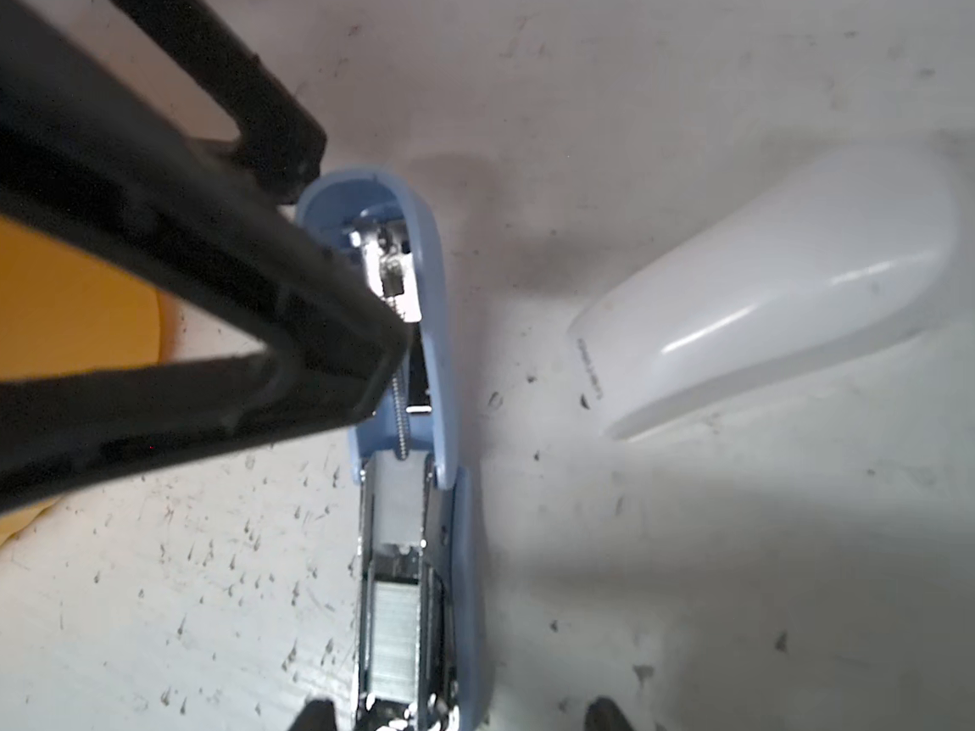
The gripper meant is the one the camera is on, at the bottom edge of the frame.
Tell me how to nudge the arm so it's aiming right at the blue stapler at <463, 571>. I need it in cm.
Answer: 0.2cm right, 0.4cm up
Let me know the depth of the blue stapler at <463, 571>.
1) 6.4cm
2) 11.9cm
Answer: 2
